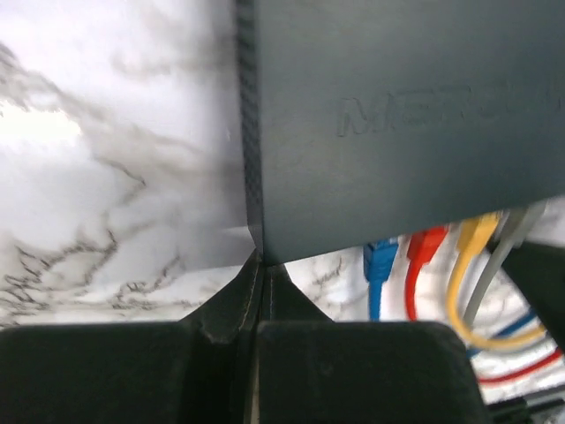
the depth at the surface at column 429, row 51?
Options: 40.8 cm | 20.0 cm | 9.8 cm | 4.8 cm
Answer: 9.8 cm
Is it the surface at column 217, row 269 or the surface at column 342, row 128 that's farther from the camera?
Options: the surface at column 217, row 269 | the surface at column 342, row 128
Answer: the surface at column 217, row 269
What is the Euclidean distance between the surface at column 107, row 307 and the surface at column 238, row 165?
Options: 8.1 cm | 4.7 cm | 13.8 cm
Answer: 8.1 cm
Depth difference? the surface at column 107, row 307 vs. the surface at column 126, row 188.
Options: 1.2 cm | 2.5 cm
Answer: 2.5 cm
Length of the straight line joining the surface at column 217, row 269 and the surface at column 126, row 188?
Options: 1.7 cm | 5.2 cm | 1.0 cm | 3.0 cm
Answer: 5.2 cm
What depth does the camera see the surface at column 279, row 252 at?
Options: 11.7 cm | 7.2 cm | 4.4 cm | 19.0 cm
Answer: 11.7 cm
